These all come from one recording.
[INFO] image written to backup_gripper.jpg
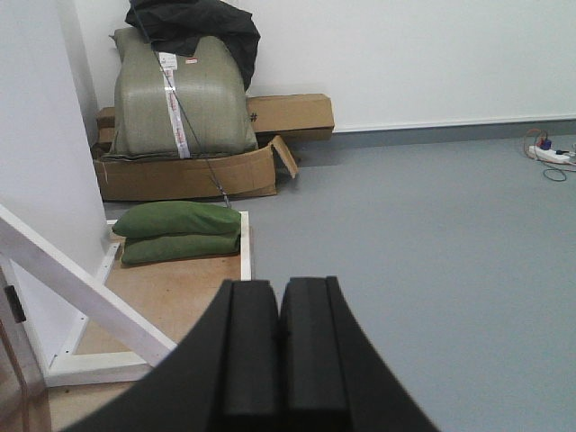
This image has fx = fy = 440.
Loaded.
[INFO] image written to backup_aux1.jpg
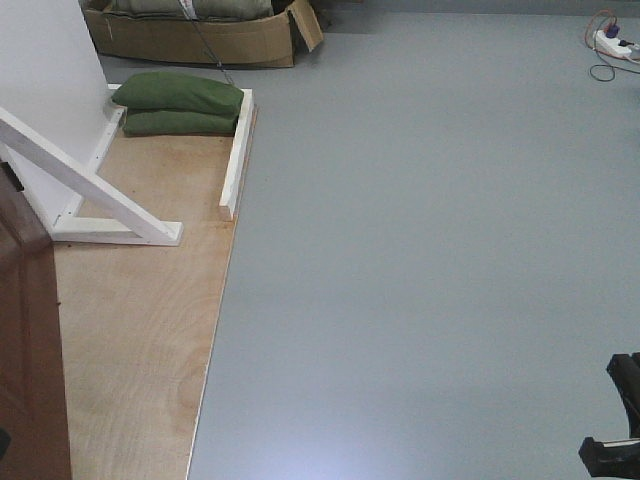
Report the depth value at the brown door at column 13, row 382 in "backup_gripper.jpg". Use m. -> 0.88m
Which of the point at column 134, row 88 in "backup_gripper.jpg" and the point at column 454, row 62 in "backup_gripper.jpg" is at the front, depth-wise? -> The point at column 134, row 88 in "backup_gripper.jpg"
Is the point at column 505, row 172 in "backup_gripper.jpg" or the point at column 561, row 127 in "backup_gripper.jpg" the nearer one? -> The point at column 505, row 172 in "backup_gripper.jpg"
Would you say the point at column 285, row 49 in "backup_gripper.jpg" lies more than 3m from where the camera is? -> No
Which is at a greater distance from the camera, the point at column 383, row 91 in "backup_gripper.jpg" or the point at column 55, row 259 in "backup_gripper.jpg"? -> The point at column 383, row 91 in "backup_gripper.jpg"
